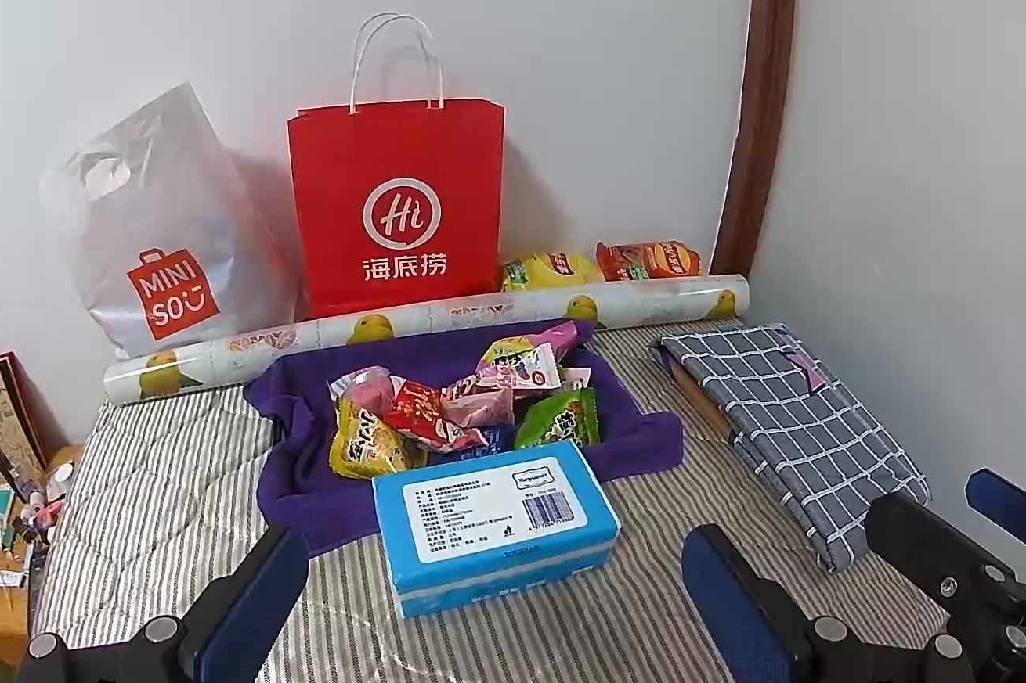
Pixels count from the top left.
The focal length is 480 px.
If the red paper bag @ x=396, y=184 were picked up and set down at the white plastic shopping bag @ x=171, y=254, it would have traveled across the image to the left.
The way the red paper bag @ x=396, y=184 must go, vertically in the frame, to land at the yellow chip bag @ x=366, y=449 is down.
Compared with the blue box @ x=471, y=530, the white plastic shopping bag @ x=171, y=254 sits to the left in the photo.
